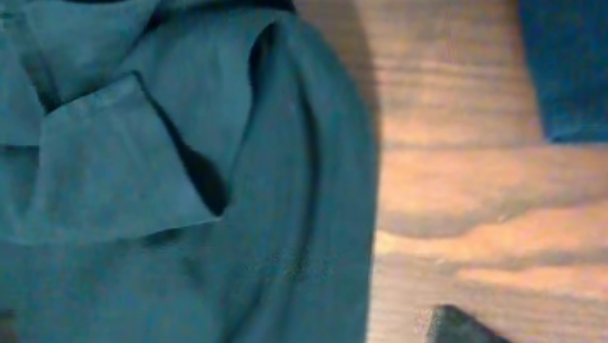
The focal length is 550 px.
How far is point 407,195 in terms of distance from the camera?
0.806ft

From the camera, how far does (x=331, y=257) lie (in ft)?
0.798

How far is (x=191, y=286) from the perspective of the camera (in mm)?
241

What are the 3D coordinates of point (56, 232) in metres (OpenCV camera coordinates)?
(-0.105, 0.026, 0.222)

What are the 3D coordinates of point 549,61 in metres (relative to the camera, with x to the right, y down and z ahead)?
(0.093, -0.043, 0.226)

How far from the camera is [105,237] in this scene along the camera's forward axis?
0.225 metres

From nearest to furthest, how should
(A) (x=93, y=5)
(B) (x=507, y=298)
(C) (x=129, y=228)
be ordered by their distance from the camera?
(A) (x=93, y=5), (C) (x=129, y=228), (B) (x=507, y=298)

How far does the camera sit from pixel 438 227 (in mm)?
246

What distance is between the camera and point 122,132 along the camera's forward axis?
223mm

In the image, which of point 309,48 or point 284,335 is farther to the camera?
point 284,335

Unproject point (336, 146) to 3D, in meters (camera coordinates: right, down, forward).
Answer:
(0.013, -0.011, 0.235)

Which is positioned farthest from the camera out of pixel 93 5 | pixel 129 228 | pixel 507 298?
pixel 507 298

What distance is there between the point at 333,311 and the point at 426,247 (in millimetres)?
49

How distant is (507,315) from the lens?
249mm

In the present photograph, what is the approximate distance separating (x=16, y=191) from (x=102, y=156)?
4.6 cm

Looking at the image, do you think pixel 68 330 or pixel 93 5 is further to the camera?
pixel 68 330

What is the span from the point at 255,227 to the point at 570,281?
0.435 feet

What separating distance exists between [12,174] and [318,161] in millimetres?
137

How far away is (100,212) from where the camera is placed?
0.733 ft

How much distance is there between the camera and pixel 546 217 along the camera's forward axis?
0.247 meters

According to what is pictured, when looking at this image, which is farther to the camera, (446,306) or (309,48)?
(446,306)

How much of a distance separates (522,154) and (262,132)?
4.30 inches

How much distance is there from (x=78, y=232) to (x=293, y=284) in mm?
95
